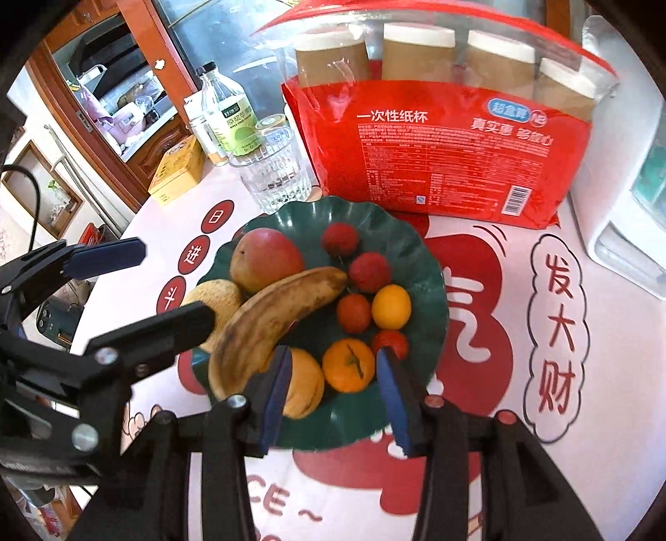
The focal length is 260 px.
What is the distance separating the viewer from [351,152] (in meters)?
0.20

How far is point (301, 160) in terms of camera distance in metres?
0.26

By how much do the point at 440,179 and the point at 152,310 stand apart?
377 mm

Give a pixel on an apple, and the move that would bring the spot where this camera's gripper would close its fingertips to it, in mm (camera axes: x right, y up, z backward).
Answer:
[266, 257], offset (-55, 59, -68)

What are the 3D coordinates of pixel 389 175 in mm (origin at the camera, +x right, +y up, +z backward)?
(51, 102, -214)

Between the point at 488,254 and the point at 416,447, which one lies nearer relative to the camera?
the point at 416,447

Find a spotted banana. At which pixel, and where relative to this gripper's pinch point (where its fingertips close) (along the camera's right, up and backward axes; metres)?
[275, 321], offset (-0.040, 0.013, -0.036)

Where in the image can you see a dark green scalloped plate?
(428, 266)

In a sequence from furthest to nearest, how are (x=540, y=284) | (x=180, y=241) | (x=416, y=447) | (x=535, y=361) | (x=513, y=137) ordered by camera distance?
1. (x=180, y=241)
2. (x=540, y=284)
3. (x=535, y=361)
4. (x=513, y=137)
5. (x=416, y=447)

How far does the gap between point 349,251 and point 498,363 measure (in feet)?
0.55

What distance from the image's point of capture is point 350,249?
233mm

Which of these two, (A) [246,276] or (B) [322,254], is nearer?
(A) [246,276]

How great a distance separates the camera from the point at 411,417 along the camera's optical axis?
2.78 inches

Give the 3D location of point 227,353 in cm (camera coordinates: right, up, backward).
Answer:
(-6.5, -4.0, -14.1)

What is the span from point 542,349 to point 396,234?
0.18 metres

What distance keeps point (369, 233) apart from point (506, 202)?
0.14m

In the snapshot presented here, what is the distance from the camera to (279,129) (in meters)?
0.32

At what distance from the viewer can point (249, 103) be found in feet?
1.00

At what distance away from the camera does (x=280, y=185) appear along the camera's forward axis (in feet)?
0.86

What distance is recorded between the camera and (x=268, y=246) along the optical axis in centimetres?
20.1
